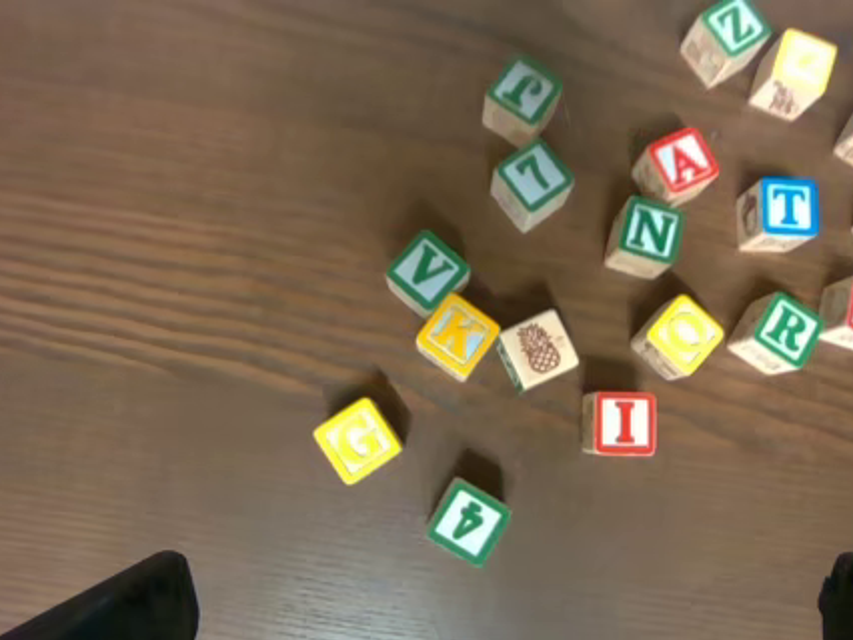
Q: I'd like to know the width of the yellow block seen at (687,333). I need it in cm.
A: 2.9
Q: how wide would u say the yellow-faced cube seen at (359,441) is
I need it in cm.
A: 3.1
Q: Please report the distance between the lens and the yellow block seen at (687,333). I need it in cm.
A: 32.0
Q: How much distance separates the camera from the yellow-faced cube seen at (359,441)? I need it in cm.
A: 29.9
